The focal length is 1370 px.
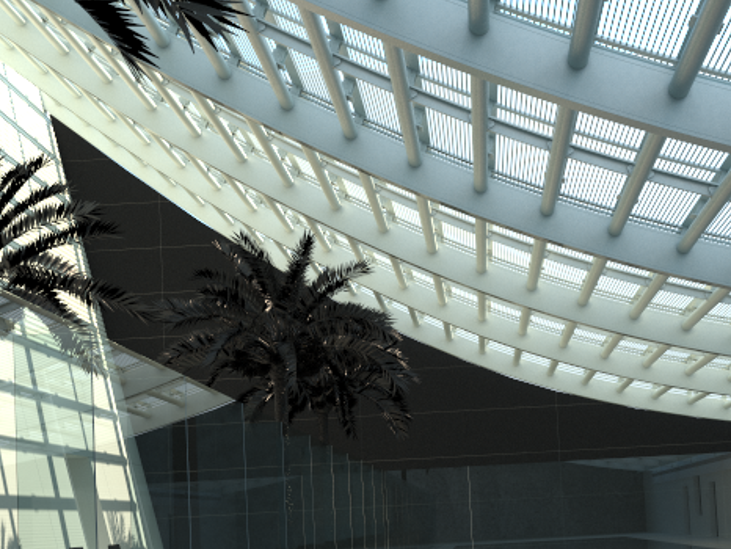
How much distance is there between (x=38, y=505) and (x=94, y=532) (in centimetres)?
112

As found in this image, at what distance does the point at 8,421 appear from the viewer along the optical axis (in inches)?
295

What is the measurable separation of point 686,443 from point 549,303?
1352 cm

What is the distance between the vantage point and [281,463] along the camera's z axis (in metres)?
17.3

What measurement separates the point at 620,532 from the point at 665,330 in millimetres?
11977

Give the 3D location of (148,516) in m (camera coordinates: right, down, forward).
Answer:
(-1.63, 1.83, 10.33)

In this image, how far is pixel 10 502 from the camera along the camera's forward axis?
24.3 ft

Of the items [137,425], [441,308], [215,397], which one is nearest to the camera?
[137,425]

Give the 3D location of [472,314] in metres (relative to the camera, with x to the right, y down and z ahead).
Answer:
(2.41, 0.91, 30.63)

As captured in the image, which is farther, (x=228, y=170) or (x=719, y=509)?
(x=719, y=509)

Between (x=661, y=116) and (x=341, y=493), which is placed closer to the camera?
(x=661, y=116)

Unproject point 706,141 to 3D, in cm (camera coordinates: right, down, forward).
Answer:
(311, -121, 1241)

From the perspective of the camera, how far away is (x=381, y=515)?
33443 millimetres

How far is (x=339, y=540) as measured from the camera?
2346cm

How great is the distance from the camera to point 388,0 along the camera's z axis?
12837 millimetres

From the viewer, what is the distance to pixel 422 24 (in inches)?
503

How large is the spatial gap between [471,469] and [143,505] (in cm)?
2563

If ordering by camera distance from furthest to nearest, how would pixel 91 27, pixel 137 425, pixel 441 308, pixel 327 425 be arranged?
pixel 327 425 → pixel 441 308 → pixel 91 27 → pixel 137 425

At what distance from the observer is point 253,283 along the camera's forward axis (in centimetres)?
2641

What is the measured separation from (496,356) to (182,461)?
25.4m

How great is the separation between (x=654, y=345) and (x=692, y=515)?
9102 millimetres

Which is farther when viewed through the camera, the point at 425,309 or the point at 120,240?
the point at 120,240

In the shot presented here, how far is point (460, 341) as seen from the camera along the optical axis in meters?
36.6
